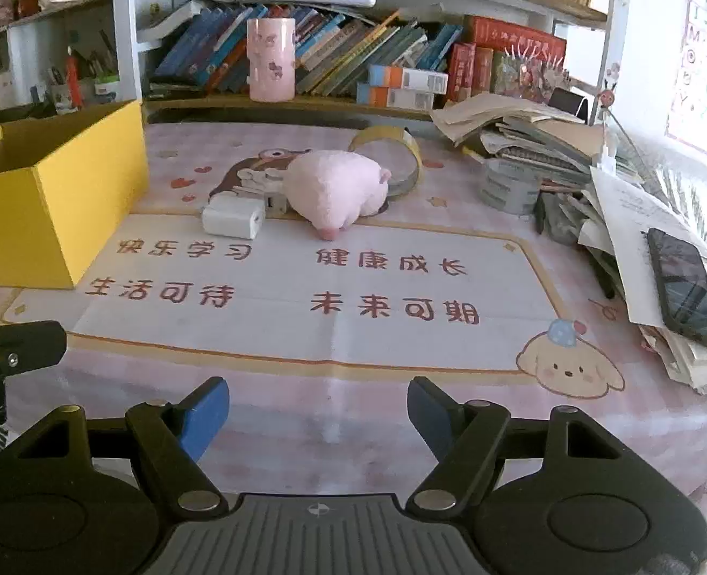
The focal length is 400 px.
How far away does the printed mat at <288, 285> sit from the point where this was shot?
I'd estimate 323 millimetres.
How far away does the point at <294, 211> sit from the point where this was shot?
I'd estimate 389 millimetres.
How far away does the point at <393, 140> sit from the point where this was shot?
I'd estimate 418 millimetres.
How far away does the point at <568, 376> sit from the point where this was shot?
I'd estimate 271 millimetres.
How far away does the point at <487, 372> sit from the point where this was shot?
I'd estimate 270 millimetres.
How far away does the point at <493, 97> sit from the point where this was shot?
I'd estimate 612 millimetres.
